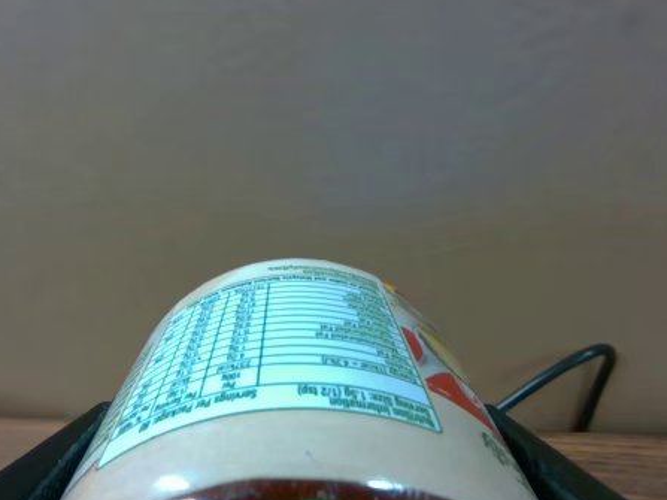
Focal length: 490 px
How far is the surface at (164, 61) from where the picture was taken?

The depth is 0.213 meters.

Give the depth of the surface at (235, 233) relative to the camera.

It's roughly 0.251 meters from the lens.

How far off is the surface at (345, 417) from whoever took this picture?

0.059 meters or so.

